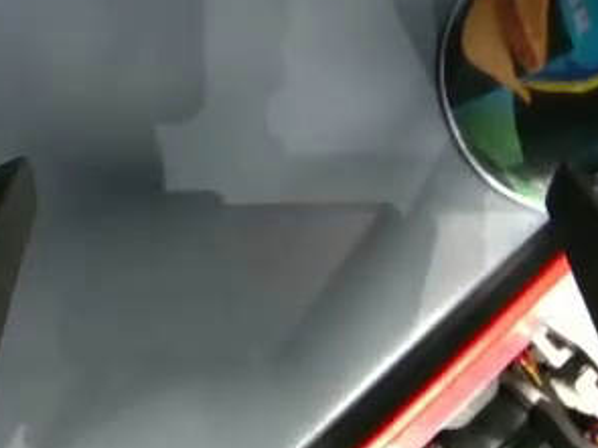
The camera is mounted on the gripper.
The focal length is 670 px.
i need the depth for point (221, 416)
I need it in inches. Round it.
6 in
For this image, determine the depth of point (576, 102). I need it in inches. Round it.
5 in
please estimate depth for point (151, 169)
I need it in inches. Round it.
6 in
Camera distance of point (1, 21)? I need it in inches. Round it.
6 in
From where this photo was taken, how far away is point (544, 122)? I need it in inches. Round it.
5 in
